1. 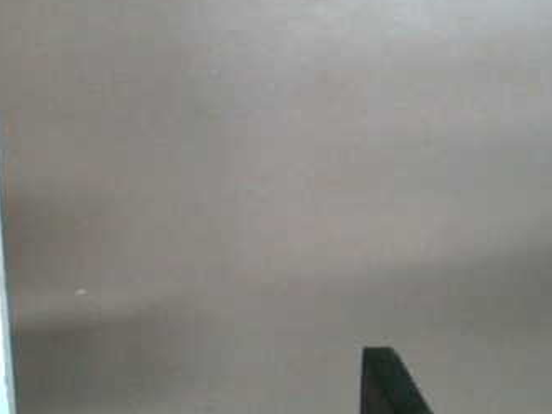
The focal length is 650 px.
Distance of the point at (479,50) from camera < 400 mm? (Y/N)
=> Y
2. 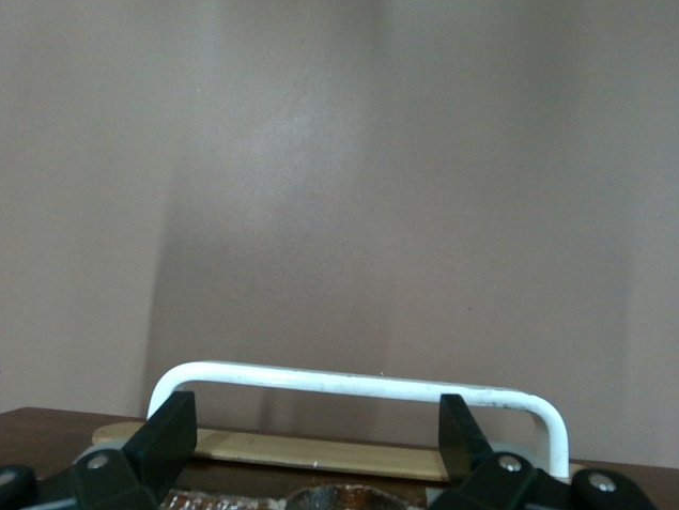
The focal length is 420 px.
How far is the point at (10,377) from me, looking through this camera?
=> roughly 307 mm
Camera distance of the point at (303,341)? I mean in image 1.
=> roughly 305 mm
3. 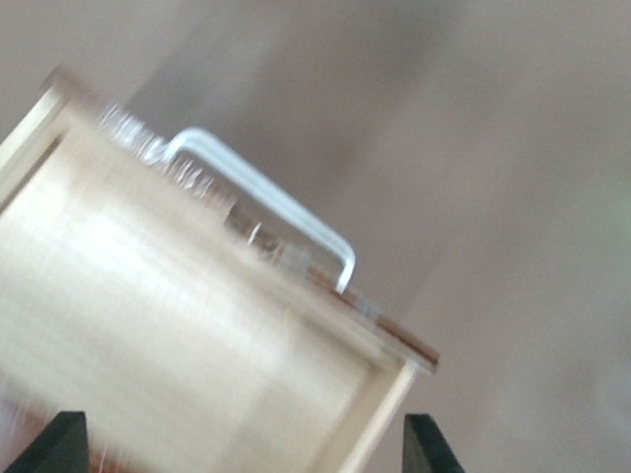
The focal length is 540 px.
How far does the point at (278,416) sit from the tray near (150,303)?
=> roughly 130 mm
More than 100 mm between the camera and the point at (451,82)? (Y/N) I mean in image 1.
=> Y
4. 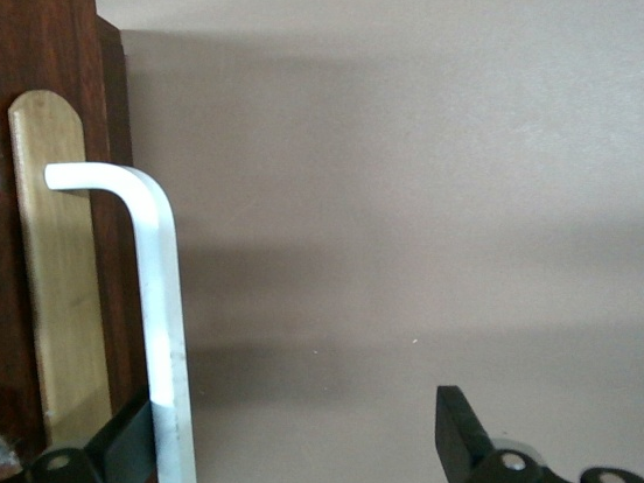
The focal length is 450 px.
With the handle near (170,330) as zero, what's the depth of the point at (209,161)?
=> roughly 147 mm
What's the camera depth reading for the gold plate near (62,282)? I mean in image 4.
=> roughly 141 mm
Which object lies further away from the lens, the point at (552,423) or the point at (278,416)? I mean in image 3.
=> the point at (552,423)
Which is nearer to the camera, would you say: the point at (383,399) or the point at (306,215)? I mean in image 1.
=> the point at (383,399)
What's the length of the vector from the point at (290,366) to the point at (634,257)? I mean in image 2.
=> roughly 271 mm
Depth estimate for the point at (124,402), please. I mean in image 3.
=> roughly 376 mm
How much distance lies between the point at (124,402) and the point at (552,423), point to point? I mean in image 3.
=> roughly 485 mm
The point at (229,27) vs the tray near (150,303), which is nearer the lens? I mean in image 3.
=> the tray near (150,303)
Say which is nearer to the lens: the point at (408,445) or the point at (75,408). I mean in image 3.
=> the point at (408,445)
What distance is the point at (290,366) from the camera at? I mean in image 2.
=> roughly 305 mm
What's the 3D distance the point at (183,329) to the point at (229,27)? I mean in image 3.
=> roughly 313 mm
